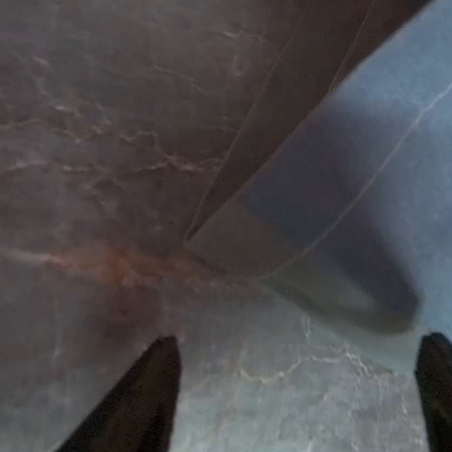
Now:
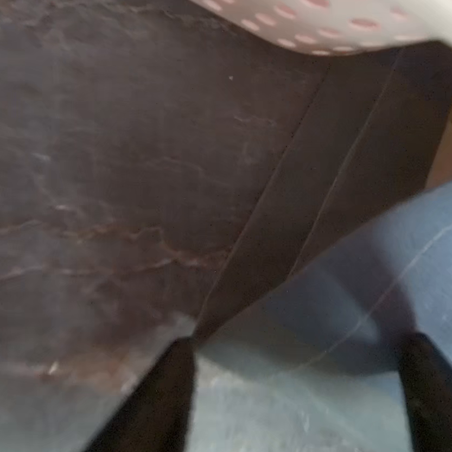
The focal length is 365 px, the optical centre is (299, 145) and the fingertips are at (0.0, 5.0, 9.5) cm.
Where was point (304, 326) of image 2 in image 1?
[284, 219]
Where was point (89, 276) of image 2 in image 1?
[88, 173]
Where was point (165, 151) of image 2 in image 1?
[156, 61]
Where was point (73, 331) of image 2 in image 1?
[74, 224]
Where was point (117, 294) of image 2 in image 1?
[115, 192]
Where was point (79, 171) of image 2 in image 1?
[76, 75]
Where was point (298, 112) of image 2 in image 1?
[285, 29]
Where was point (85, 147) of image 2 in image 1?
[81, 54]
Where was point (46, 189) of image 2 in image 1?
[45, 90]
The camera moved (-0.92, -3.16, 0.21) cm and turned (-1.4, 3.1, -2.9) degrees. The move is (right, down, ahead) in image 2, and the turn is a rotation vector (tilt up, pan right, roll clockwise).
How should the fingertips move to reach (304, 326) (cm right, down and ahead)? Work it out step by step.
In image 1: (284, 219)
Lens distortion: small
Corrected for the turn = (284, 219) rotated by (1.4, -3.1, 2.9) degrees = (261, 209)
Disparity in y = 209 - 326 = -117 px
Pixels from centre = 209 - 145 = 64 px
Depth = (focal length * move down - pixels from centre * move ahead) / disparity = (365 * (-3.16) - 64 * 0.21) / (-117) = (-1153.4 - 13.44) / (-117) = -1166.84 / (-117) = 10.0 cm
Right of the camera ≈ 0.1 cm
Down from the camera ≈ 4.6 cm
From the fingertips = (right, down, depth) - fingertips = (0.1, 4.6, 10.0) - (0.0, 5.0, 9.5) = (0.1, -0.4, 0.5) cm
Between the fingers? maybe
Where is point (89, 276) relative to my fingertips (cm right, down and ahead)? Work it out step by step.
In image 1: (88, 173)
Lens distortion: small
Corrected for the turn = (88, 173) rotated by (1.4, -3.1, 2.9) degrees = (60, 153)
Disparity in y = 153 - 276 = -123 px
Pixels from centre = 153 - 145 = 8 px
Depth = (focal length * move down - pixels from centre * move ahead) / disparity = (365 * (-3.16) - 8 * 0.21) / (-123) = (-1153.4 - 1.68) / (-123) = -1155.08 / (-123) = 9.4 cm
Right of the camera ≈ -5.4 cm
Down from the camera ≈ 3.1 cm
From the fingertips = (right, down, depth) - fingertips = (-5.4, 3.1, 9.4) - (0.0, 5.0, 9.5) = (-5.4, -1.9, -0.1) cm
Between the fingers? no
